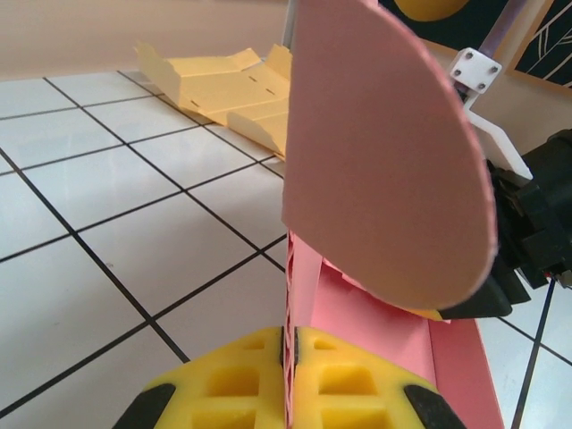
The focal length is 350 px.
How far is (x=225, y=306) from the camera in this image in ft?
0.783

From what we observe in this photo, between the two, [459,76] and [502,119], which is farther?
[502,119]

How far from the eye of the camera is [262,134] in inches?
15.63

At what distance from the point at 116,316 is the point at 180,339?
0.042 m

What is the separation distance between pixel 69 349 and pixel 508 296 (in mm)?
244

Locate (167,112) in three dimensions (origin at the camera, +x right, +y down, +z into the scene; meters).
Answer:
(-0.149, -0.133, 0.449)

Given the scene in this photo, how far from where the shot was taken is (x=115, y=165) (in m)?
0.338

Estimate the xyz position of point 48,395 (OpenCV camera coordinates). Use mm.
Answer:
(-118, 90, 176)

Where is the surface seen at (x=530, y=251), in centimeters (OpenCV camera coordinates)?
(12.3, 1.8, 17.5)

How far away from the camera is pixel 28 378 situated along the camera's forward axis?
0.180 m

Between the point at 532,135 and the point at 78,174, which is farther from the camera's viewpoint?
the point at 532,135

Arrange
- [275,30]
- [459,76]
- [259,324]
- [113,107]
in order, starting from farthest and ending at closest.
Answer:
[275,30], [113,107], [259,324], [459,76]

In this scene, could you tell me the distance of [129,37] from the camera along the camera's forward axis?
547mm

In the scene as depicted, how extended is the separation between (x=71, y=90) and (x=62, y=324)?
1.155 ft

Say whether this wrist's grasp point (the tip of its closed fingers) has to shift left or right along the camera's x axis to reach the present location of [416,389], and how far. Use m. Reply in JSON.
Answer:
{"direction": "right", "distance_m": 0.021}

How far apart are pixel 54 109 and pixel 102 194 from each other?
175 millimetres

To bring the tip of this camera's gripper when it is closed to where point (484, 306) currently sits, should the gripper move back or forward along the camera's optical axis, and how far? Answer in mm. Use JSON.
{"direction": "forward", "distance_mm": 97}

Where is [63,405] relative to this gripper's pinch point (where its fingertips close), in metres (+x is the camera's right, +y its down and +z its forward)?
(-0.111, 0.060, 0.080)

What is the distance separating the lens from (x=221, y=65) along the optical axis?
576 mm

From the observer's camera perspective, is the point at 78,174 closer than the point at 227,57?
Yes

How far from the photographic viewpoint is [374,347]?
0.682 feet

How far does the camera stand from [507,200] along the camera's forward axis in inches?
7.13

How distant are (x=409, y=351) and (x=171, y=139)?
32.1 centimetres

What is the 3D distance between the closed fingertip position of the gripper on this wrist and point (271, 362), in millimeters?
24

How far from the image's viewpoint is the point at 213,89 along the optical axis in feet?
1.700

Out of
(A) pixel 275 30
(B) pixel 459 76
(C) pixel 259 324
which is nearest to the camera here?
(B) pixel 459 76

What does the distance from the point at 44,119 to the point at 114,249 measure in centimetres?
22.1
